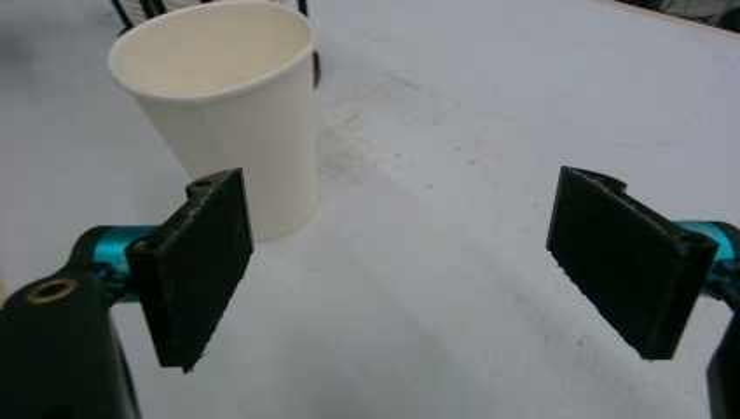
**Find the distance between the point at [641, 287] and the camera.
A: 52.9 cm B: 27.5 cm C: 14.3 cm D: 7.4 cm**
D: 7.4 cm

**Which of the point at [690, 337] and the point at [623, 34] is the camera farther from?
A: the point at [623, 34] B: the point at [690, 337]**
A: the point at [623, 34]

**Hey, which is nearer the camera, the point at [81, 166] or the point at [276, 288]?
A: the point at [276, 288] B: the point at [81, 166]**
A: the point at [276, 288]

